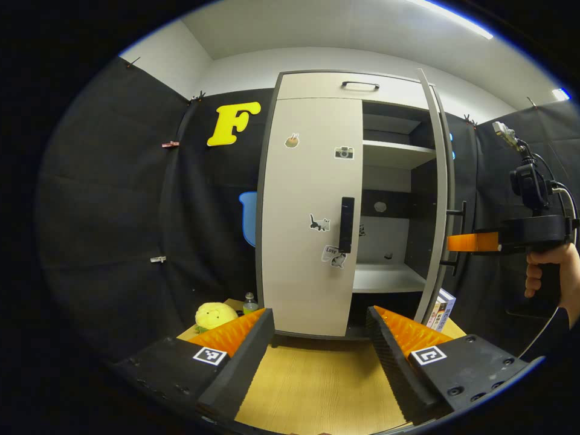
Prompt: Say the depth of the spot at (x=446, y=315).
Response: 43.0 cm

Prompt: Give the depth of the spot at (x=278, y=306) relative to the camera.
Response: 52.2 cm

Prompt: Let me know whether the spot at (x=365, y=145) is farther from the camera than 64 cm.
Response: nope

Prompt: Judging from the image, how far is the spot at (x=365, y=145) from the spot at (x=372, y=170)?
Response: 24.8 cm

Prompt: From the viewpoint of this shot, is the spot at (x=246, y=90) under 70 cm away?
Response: nope

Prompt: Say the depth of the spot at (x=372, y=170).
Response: 70.8 cm

